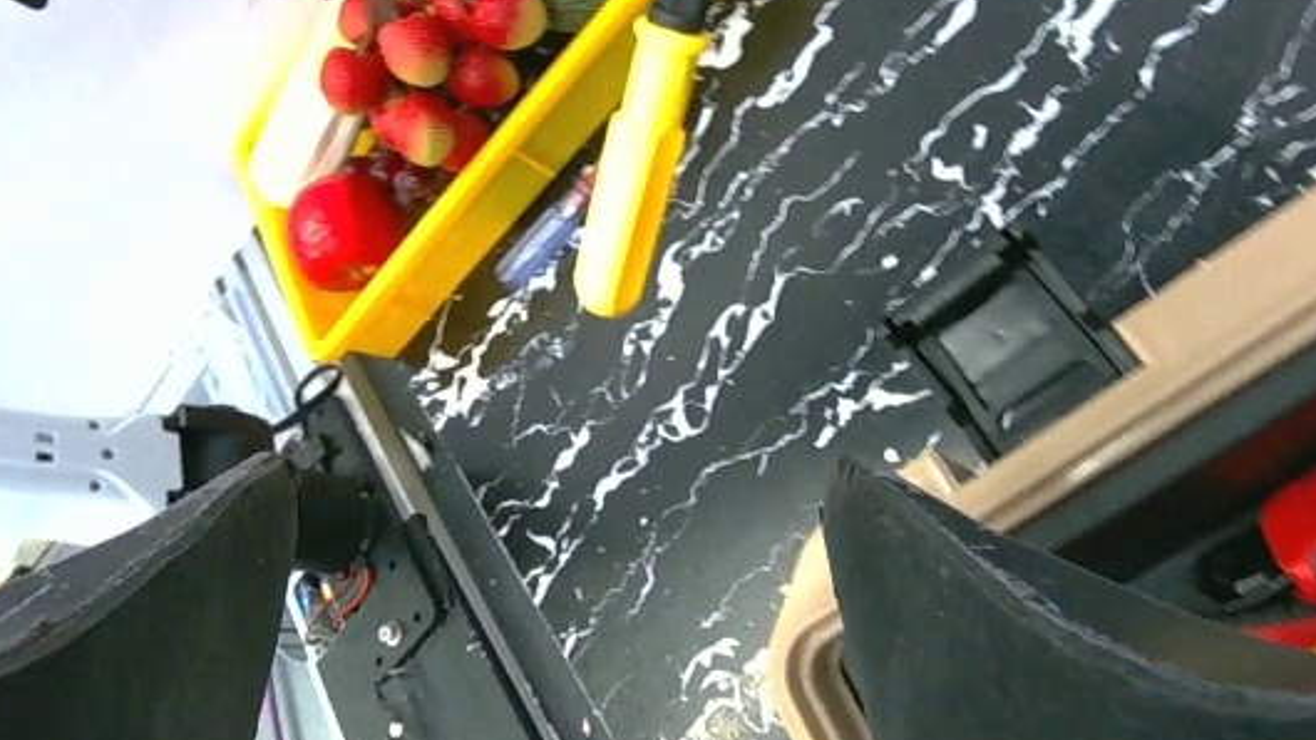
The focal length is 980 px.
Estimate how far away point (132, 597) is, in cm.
8.9
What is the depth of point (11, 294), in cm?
75.3
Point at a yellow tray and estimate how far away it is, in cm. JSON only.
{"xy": [574, 98], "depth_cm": 55.9}
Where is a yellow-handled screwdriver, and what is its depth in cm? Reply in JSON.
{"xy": [646, 135], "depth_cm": 24.4}
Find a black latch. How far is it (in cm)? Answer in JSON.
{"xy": [1016, 351], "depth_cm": 27.7}
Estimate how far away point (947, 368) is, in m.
0.284
